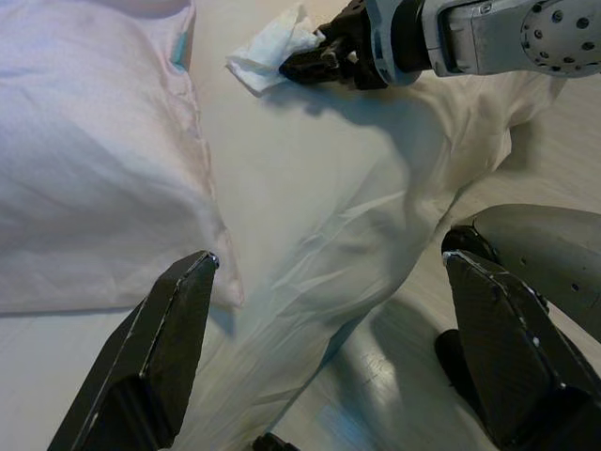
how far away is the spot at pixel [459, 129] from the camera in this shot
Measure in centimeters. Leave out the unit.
34
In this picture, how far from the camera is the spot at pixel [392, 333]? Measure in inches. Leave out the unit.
25
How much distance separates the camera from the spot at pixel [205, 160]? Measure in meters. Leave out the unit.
0.22
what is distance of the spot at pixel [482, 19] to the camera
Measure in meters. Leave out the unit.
0.23
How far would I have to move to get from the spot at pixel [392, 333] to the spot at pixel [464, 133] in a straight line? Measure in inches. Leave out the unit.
16
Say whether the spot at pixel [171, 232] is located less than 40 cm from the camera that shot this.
Yes.
